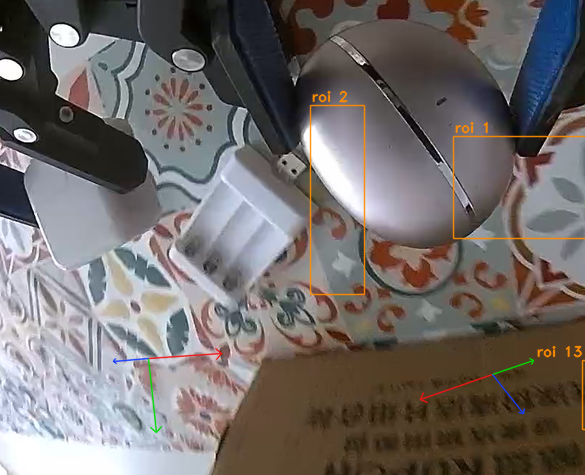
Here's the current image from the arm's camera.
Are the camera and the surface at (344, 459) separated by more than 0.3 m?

No.

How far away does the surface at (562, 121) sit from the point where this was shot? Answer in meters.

0.162 m.

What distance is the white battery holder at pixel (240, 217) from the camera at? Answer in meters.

0.220 m.

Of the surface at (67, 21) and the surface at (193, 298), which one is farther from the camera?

The surface at (193, 298).

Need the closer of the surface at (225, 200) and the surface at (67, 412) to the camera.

The surface at (225, 200).

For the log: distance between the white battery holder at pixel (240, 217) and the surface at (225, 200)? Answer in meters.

0.011 m.

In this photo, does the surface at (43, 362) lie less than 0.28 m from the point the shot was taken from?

No.

